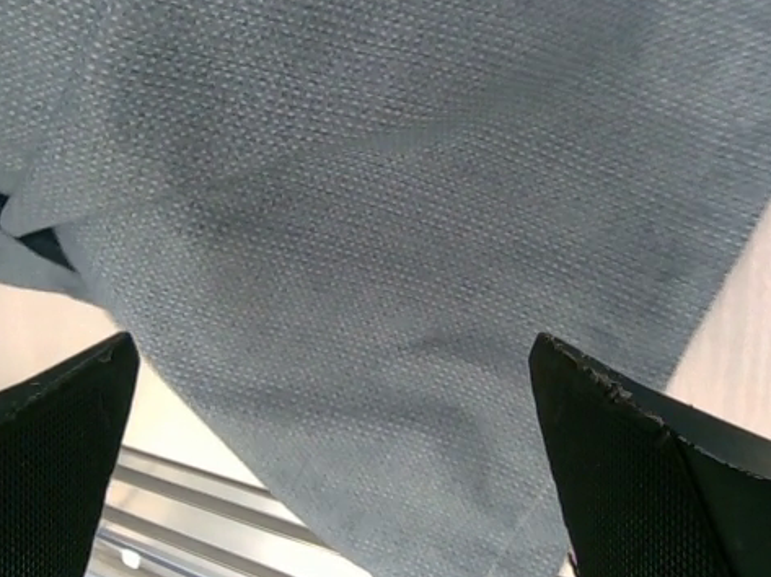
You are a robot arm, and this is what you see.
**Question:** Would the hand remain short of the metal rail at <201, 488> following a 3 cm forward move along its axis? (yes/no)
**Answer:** Yes.

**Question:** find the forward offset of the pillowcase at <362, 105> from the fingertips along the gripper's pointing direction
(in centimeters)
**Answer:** Approximately 6.8 cm.

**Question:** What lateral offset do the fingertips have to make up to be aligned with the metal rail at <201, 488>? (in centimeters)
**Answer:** 7.4 cm left.

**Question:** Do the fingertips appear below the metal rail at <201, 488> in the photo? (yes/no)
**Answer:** No.

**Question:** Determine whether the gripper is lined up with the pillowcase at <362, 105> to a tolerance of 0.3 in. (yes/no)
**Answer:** No.

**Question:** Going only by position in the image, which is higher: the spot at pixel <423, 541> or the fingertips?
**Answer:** The fingertips.

